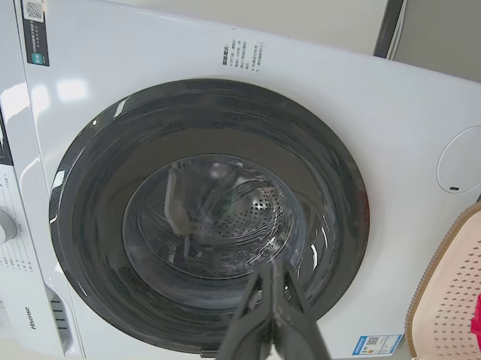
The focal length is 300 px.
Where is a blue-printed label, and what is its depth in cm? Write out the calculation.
Position in the image: (374, 345)
Edge pixels: (356, 345), (398, 344)
Size in pixels = √((398 - 356)² + (345 - 344)²) = 42 px
Actual size ≈ 10.2 cm
Distance = focal length × actual size / size in pixels = 300 × 10.2 / 42 = 72.9 cm
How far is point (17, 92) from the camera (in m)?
0.364
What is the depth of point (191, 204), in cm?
50.1
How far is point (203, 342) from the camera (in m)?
0.571
